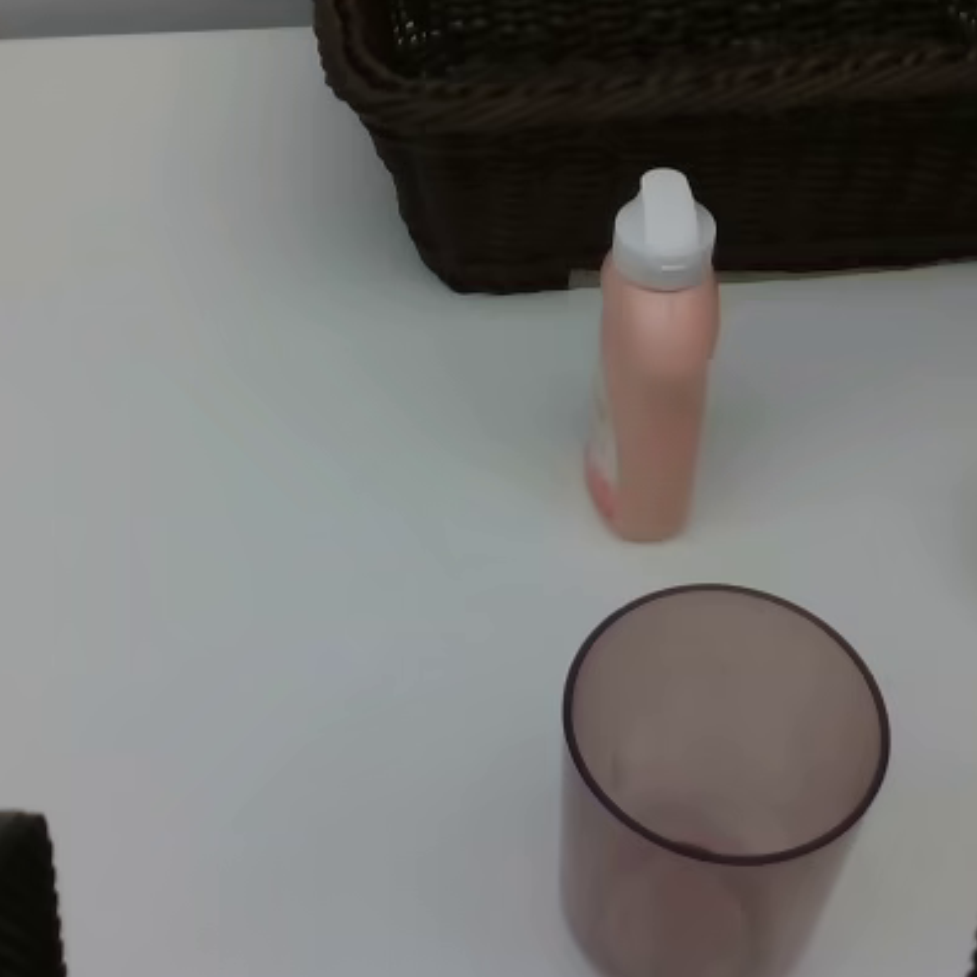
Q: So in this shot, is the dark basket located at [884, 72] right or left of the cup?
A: right
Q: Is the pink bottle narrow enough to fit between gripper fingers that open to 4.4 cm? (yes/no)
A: yes
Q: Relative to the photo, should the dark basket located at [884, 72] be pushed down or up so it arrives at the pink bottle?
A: down
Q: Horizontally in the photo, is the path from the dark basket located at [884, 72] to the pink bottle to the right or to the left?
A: left
